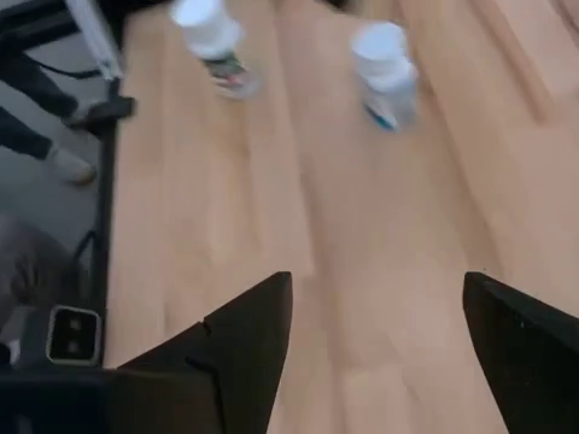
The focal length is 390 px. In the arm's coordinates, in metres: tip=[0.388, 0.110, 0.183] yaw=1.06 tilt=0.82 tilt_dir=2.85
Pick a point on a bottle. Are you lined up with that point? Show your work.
Bottle: at (387, 71)
Going straight down, the gripper lands at: (421, 355)
Gap right in the picture ≈ -0.006 m
Gap up in the picture ≈ 0.199 m
Picture right, in the arm's axes = (cos(yaw), sin(yaw)) = (cos(1.06), sin(1.06)) = (0.489, 0.872)
Picture up, in the arm's axes = (-sin(yaw), cos(yaw)) = (-0.872, 0.489)
Move = gap right * picture right + gap up * picture up = -0.006 * (0.489, 0.872) + 0.199 * (-0.872, 0.489) = (-0.176, 0.092) m
New position = tip + move = (0.388, 0.110) + (-0.176, 0.092) = (0.212, 0.202) m
Length of the move = sqrt((-0.176)^2 + 0.092^2) = 0.199 m
Lined up (within 0.02 m)? 0.199 >= 0.02, so no
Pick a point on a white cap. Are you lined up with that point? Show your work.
White cap: at (212, 31)
Going straight down, the gripper lands at: (421, 355)
Gap right in the picture ≈ -0.155 m
Gap up in the picture ≈ 0.265 m
Picture right, in the arm's axes = (cos(yaw), sin(yaw)) = (cos(1.06), sin(1.06)) = (0.489, 0.872)
Picture up, in the arm's axes = (-sin(yaw), cos(yaw)) = (-0.872, 0.489)
Move = gap right * picture right + gap up * picture up = -0.155 * (0.489, 0.872) + 0.265 * (-0.872, 0.489) = (-0.307, -0.006) m
New position = tip + move = (0.388, 0.110) + (-0.307, -0.006) = (0.081, 0.104) m
Length of the move = sqrt((-0.307)^2 + (-0.006)^2) = 0.307 m
Lined up (within 0.02 m)? 0.307 >= 0.02, so no
